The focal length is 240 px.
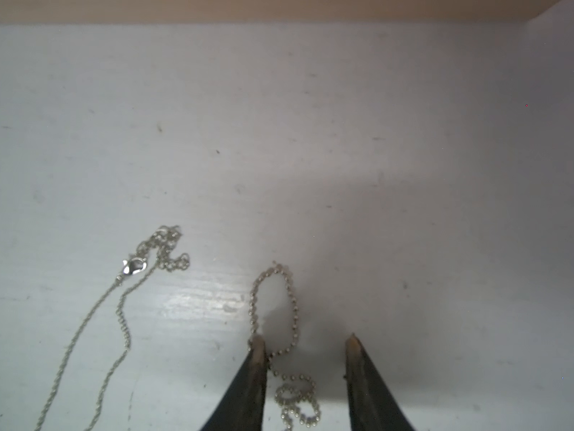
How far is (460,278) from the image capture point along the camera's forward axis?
86 millimetres

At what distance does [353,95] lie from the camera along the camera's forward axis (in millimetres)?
81

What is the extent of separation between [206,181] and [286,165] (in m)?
0.030

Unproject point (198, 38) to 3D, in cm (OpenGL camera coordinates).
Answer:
(-3.0, 5.6, -8.4)

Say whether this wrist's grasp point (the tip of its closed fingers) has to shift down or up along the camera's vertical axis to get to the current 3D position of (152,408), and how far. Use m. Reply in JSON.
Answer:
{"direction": "down", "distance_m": 0.027}

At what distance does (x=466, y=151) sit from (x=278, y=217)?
0.228 feet

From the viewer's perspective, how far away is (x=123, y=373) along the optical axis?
0.106m

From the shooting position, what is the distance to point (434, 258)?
0.086 meters

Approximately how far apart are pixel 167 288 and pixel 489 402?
135 mm

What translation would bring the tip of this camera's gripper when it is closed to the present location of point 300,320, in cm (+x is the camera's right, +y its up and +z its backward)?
(-0.1, 1.2, 0.0)

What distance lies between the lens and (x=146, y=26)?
85mm

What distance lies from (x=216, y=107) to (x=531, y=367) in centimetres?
15.0

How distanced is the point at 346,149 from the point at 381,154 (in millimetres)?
12

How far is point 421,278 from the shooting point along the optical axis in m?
0.088

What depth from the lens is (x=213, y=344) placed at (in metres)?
0.100

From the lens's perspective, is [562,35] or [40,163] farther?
[40,163]

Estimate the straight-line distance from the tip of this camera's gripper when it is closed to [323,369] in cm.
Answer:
1.1

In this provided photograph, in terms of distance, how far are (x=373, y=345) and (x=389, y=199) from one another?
5.4 cm

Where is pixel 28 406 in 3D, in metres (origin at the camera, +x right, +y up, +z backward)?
(-0.112, -0.077, -0.113)

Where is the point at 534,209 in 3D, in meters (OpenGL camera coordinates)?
(0.088, 0.002, -0.080)

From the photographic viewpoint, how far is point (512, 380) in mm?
90

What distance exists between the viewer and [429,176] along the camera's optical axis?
0.082 m

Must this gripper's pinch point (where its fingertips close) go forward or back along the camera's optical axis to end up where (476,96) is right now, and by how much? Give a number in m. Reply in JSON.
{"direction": "back", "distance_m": 0.018}
